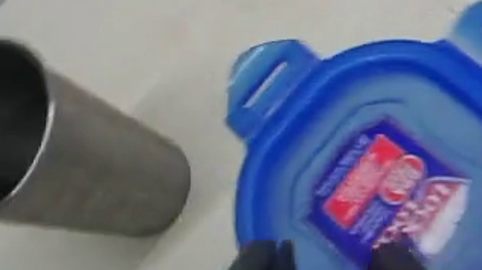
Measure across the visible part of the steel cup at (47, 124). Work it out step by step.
Actual span: about 7.2 cm
Opposite edges: (41, 226), (51, 69)
Span in pixels = sqrt((51 - 41)^2 + (226 - 69)^2) = 157 px
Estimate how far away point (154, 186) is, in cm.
38.7
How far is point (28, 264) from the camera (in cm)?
46.9
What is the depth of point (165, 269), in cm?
42.2
